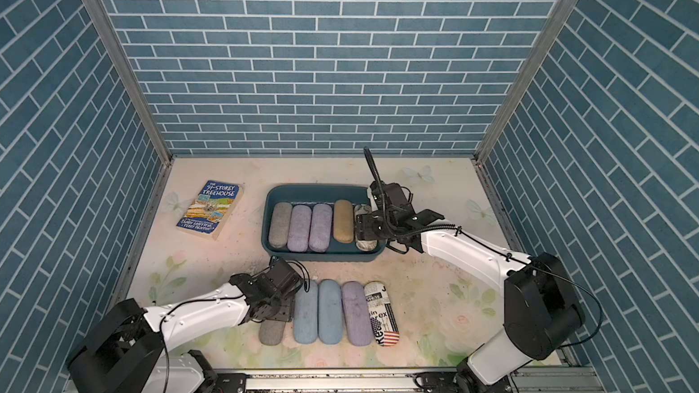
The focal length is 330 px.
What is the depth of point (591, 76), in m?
0.787
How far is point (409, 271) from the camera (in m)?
0.951
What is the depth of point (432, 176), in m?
1.192
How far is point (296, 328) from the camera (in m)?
0.816
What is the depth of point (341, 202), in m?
1.080
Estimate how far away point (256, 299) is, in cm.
60.7
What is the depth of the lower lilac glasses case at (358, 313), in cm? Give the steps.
Edge pixels: (352, 280), (363, 346)
Real span ≈ 16.3 cm
Span in the image = √((363 − 352)² + (346 − 280)²) = 67 px
Depth = focal length × real span / span in the image = 330 × 16.3 / 67 = 80.3 cm
